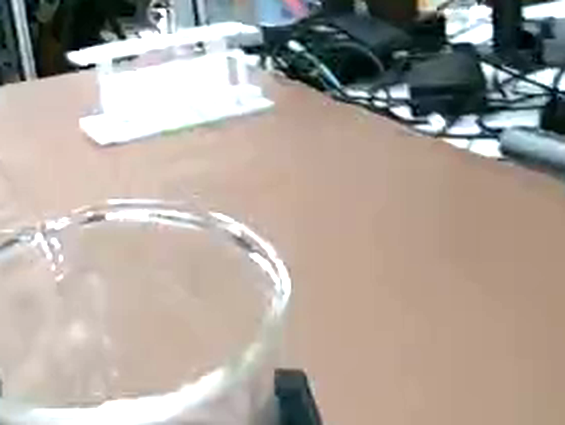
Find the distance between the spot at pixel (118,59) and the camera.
Around 0.907 m
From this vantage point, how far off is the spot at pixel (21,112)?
Around 1.058 m
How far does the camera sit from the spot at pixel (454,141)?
Around 0.795 m
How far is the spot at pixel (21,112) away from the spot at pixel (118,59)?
Around 0.232 m
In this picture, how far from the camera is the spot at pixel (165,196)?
Around 0.701 m
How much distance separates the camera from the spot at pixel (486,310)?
Around 0.481 m
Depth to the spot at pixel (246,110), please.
Around 0.938 m
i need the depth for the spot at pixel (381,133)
Around 0.819 m
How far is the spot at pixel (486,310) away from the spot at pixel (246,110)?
Around 0.515 m
